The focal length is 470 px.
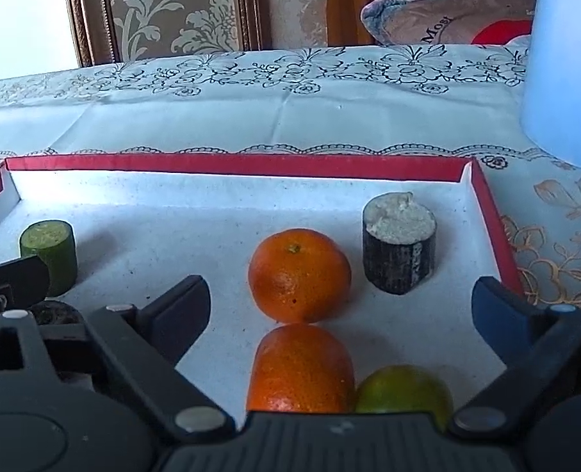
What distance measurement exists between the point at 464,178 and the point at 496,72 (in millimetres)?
266

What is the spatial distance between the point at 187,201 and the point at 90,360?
206mm

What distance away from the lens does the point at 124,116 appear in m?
0.421

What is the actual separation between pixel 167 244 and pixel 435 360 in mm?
155

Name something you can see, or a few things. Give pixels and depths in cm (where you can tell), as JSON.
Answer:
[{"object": "lace tablecloth", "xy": [227, 107]}, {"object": "red-rimmed white tray", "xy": [239, 164], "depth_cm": 27.2}, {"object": "greenish citrus", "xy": [403, 391], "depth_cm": 14.4}, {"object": "dark cut chunk", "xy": [398, 243], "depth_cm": 20.2}]

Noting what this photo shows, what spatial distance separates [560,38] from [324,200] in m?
0.200

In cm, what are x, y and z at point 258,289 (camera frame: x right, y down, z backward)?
(-1.4, 2.3, -20.2)

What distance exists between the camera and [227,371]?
0.635 feet

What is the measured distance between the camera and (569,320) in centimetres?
8.2

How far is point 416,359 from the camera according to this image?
188 millimetres

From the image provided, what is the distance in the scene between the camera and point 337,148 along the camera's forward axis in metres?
0.339

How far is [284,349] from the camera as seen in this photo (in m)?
0.152

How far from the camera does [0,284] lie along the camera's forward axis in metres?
0.153

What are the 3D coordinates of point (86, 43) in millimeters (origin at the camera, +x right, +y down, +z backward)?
(-396, -347, -796)

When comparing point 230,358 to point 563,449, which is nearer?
point 563,449

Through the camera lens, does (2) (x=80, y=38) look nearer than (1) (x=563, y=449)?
No

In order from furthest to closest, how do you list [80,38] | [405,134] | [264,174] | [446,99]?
[80,38] → [446,99] → [405,134] → [264,174]

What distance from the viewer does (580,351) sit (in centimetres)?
7.4
